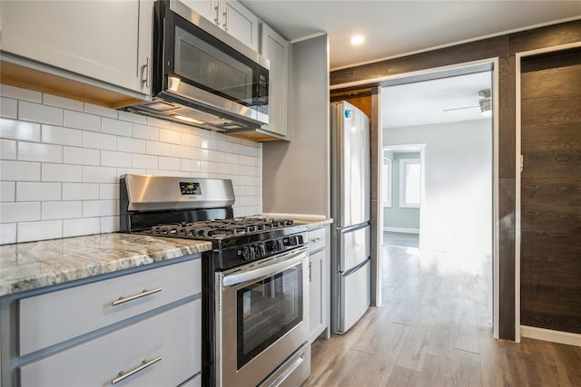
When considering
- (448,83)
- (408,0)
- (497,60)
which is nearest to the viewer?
(408,0)

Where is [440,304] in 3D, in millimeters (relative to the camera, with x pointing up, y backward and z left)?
(-1096, -3150, -1487)

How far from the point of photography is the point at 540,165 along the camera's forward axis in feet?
7.94

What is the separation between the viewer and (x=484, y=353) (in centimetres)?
219

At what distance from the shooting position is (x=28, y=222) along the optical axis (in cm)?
128

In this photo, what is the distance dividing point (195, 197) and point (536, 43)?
106 inches

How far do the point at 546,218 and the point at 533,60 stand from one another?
4.00ft

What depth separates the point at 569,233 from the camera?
2354 mm

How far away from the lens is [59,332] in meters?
0.82

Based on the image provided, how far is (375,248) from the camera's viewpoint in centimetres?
308

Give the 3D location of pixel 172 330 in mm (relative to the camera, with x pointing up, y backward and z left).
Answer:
(-488, -1132, 421)

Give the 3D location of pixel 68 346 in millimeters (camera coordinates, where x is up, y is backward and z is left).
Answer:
(-410, -850, 593)

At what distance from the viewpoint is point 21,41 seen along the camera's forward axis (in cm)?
102

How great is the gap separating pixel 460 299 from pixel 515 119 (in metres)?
1.88

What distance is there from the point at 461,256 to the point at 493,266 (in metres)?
3.28

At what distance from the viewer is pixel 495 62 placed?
247cm

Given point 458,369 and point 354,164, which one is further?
point 354,164

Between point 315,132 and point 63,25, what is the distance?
1660 millimetres

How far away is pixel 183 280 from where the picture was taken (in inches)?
46.4

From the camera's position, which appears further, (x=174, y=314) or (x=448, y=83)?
(x=448, y=83)

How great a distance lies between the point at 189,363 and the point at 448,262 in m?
4.75

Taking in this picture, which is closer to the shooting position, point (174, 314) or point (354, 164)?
point (174, 314)

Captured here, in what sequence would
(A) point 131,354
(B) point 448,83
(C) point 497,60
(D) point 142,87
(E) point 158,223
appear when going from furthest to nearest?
(B) point 448,83 → (C) point 497,60 → (E) point 158,223 → (D) point 142,87 → (A) point 131,354
